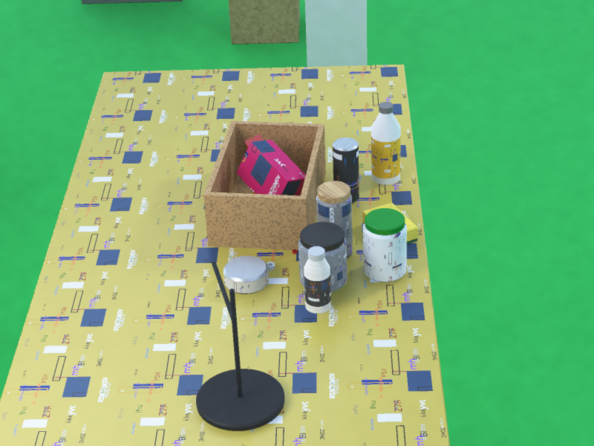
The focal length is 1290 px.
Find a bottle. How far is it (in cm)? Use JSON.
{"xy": [317, 282], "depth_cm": 233.0}
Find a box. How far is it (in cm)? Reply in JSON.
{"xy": [270, 170], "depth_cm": 258.3}
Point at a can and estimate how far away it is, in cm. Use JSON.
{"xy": [347, 164], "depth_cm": 262.1}
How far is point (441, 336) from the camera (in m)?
3.73
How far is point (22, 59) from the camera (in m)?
5.39
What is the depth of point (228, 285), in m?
2.43
